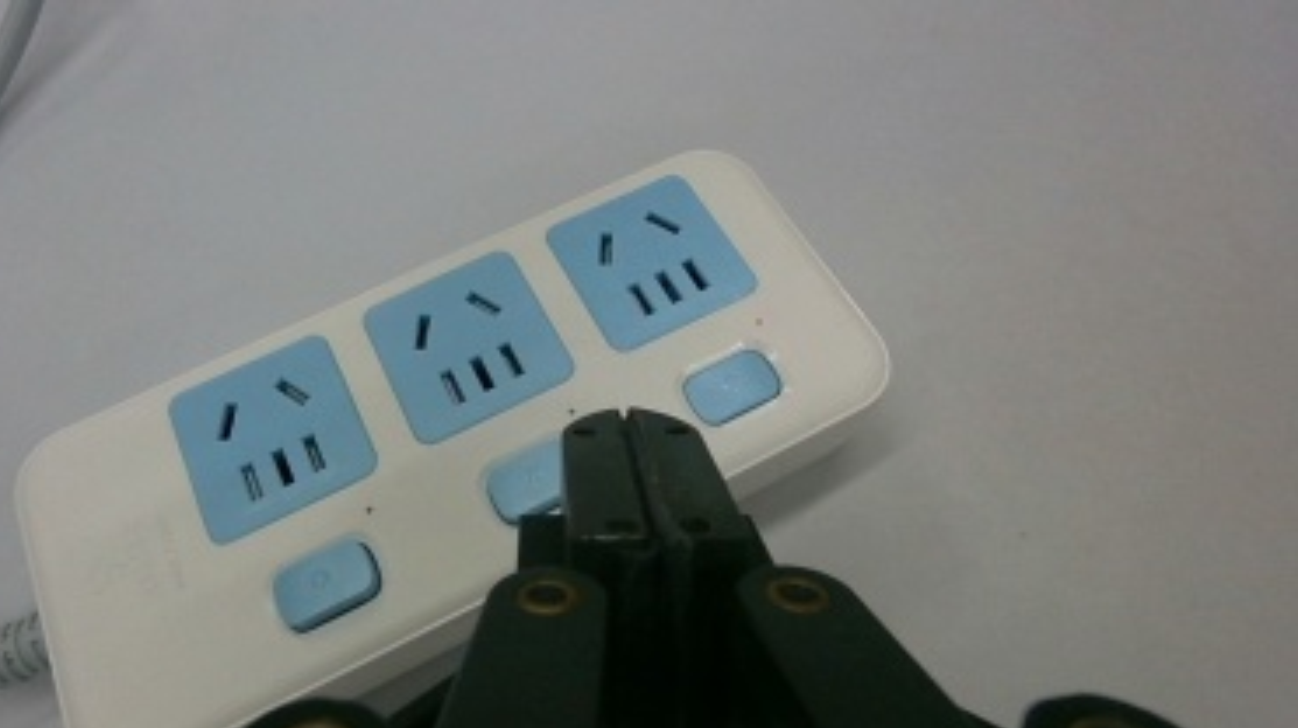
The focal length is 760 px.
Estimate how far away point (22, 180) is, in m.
0.212
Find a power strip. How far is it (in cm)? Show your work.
Location: (267, 516)
Edge pixels: (46, 636), (833, 280)
Size in pixels = √((833 - 46)² + (636 - 280)²) = 864 px
Actual size ≈ 16.4 cm
Depth = focal length · actual size / size in pixels = 760 · 16.4 / 864 = 14.4 cm
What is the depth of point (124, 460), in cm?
14.7
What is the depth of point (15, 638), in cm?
14.3
